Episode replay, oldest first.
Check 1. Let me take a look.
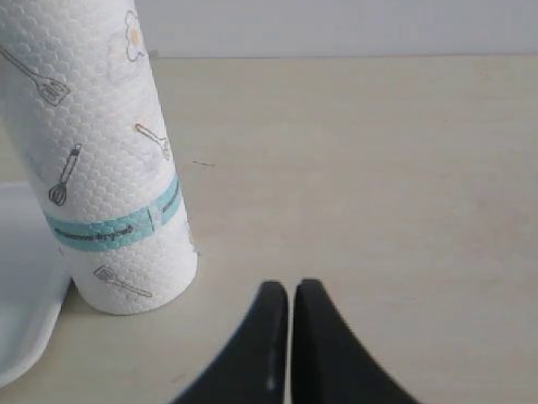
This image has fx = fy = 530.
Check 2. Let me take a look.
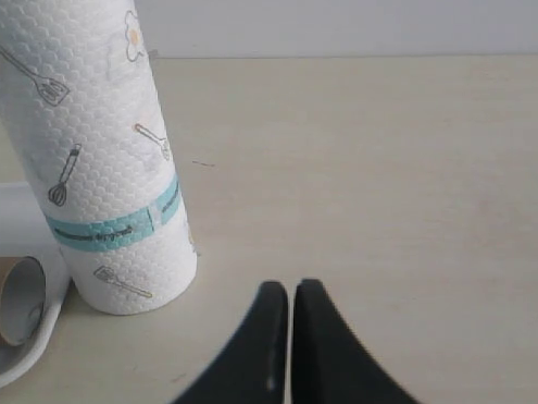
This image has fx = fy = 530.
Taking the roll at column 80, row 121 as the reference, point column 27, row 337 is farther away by 8 centimetres.
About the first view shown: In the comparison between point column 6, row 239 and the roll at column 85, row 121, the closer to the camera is the roll at column 85, row 121.
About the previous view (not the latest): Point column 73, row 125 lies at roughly 27 centimetres from the camera.
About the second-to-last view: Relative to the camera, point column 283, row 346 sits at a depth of 9 centimetres.
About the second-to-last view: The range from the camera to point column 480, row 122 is 51 centimetres.
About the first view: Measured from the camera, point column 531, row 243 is 38 centimetres away.
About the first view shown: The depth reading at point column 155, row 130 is 30 centimetres.
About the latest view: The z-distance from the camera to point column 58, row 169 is 28 centimetres.
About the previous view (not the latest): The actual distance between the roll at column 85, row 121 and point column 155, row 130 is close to 4 centimetres.
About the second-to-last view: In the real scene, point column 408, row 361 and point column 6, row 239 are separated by 30 centimetres, point to point.
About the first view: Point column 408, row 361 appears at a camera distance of 31 centimetres.
